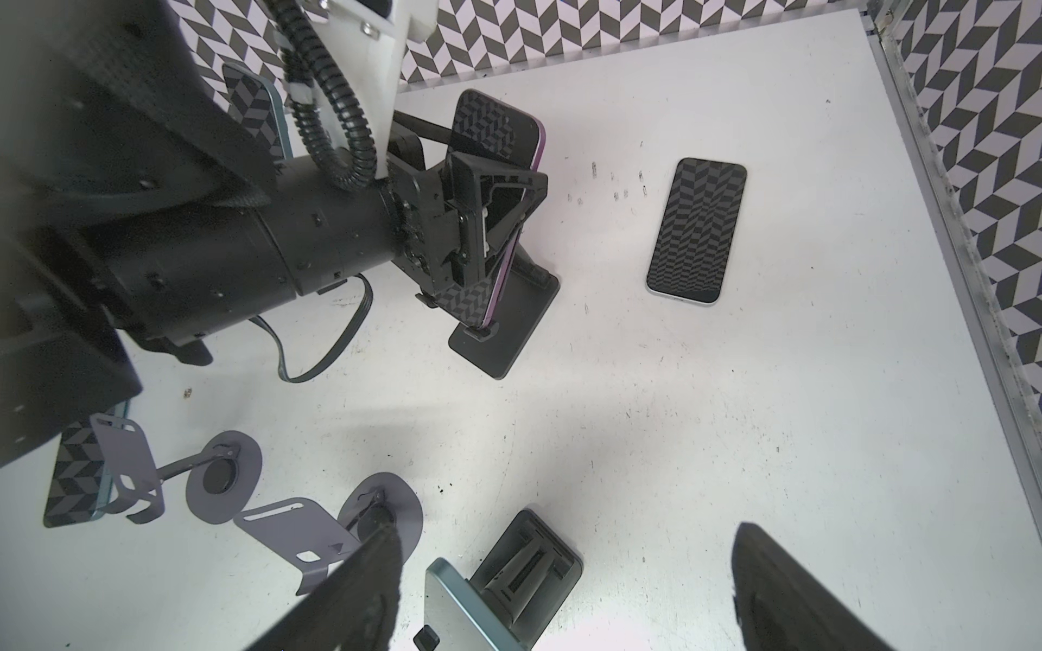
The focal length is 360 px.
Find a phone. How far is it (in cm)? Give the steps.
Pixel: (700, 218)
Edges: (662, 221), (732, 237)
Apparent size = sqrt((732 - 662)^2 + (237 - 221)^2) = 72 px
Physical size ≈ 7.0 cm
Depth = focal length * physical size / apparent size = 360 * 7.0 / 72 = 35.0 cm
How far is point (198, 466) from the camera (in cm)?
38.6
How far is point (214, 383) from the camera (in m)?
0.416
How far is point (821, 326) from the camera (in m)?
0.334
